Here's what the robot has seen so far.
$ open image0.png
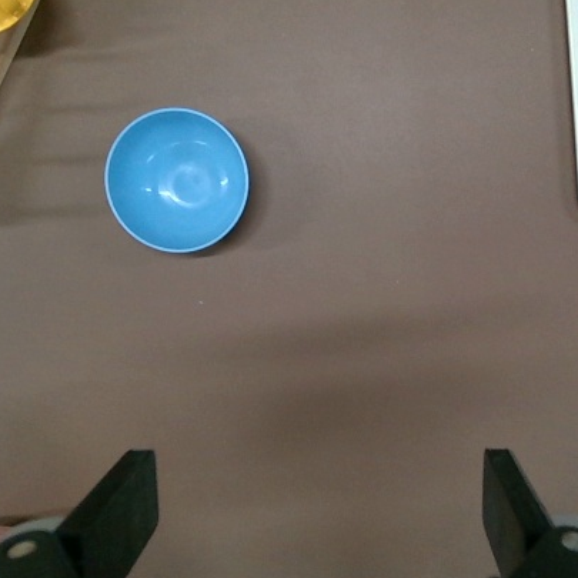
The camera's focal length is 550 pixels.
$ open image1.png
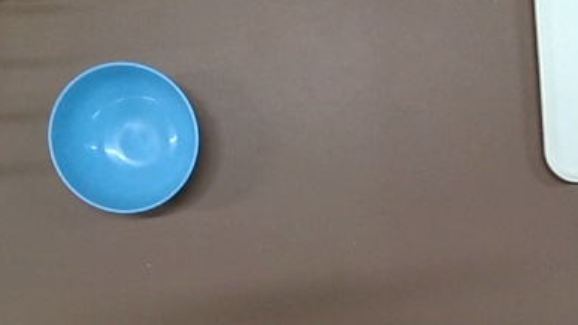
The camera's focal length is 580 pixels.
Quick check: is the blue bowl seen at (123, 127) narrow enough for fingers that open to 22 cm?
Yep.
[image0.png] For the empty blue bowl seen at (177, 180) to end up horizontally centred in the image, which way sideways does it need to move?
Right.
